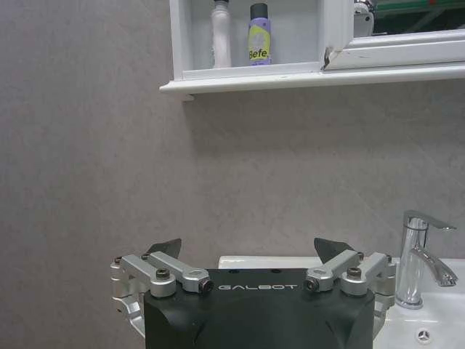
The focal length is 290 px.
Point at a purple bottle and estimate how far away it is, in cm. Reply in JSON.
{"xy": [259, 27], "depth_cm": 53.9}
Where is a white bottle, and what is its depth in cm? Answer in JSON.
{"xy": [220, 14], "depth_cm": 55.4}
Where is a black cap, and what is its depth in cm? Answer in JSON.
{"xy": [259, 10], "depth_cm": 54.1}
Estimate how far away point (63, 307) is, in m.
0.774
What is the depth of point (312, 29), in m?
0.591
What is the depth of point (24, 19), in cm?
67.7
